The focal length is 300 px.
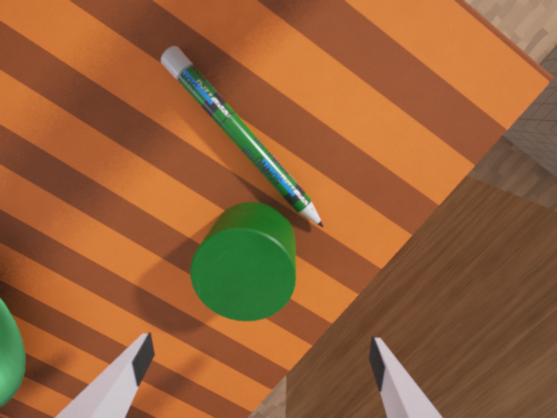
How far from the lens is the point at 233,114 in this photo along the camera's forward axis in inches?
6.72

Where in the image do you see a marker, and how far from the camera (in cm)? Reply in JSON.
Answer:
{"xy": [238, 131], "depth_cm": 17.1}

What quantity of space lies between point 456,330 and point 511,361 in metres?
0.10

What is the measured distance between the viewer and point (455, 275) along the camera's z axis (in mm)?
592

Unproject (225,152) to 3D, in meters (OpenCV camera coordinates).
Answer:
(-0.033, -0.035, 0.187)

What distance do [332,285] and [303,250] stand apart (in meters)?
0.03

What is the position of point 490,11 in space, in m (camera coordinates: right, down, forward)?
(0.564, -0.527, 0.812)

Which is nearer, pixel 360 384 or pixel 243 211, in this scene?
pixel 243 211

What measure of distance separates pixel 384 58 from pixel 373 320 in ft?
2.26

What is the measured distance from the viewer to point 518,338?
16.85 inches

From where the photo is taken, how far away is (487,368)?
0.44 m

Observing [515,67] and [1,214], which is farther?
[1,214]

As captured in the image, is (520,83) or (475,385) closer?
(520,83)

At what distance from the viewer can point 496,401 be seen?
408 millimetres

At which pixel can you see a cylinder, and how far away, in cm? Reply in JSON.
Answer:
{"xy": [246, 263], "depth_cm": 15.9}

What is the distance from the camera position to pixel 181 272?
0.22 meters

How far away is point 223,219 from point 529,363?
468mm

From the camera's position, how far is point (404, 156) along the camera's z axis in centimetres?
18.4

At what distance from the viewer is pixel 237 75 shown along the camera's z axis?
0.17 meters
